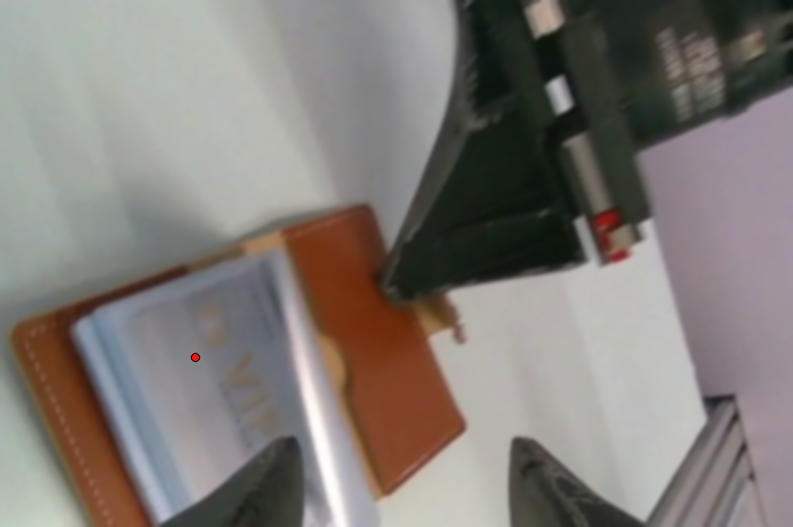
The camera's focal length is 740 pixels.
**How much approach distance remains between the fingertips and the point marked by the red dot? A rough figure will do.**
approximately 2 in

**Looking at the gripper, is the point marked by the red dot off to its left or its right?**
left

